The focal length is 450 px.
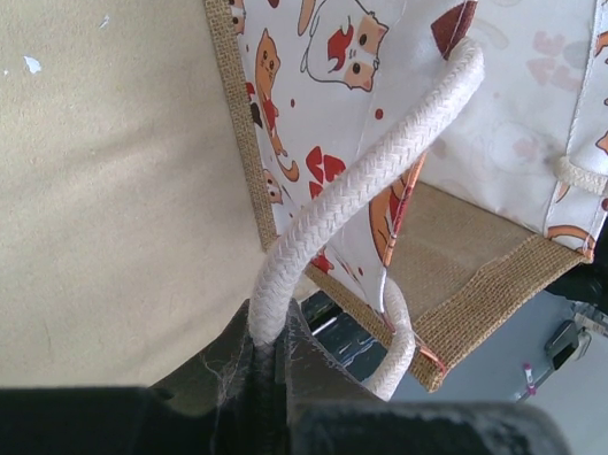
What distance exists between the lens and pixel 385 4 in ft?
0.442

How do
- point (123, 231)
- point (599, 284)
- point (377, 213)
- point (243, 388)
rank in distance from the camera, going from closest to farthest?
point (243, 388), point (377, 213), point (123, 231), point (599, 284)

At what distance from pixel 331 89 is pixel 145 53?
4.12 inches

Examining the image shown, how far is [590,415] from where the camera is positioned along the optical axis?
2.283 metres

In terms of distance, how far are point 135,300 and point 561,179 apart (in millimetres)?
256

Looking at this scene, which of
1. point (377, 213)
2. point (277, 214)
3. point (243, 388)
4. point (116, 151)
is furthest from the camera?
point (277, 214)

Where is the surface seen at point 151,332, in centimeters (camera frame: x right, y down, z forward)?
(-10.0, 6.9, 28.9)

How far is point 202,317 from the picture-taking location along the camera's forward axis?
1.022 feet

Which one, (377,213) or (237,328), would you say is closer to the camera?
(237,328)

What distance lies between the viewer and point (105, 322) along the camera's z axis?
0.871 ft

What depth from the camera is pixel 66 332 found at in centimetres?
25.3

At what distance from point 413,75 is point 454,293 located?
0.425 feet

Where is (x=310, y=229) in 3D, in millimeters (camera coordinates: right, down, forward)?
(1, 0, 94)

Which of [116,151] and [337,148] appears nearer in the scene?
[337,148]

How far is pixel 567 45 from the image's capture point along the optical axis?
0.726ft

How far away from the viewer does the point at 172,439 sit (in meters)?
0.041

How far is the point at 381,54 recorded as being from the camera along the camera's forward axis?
0.142 metres

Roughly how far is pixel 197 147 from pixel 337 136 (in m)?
0.109

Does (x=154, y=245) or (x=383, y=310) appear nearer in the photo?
(x=383, y=310)

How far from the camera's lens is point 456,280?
0.233 m

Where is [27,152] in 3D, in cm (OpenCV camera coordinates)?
(-12.8, -3.5, 20.3)

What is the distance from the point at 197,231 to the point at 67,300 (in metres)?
0.083

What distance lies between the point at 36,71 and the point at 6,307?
12.1 cm
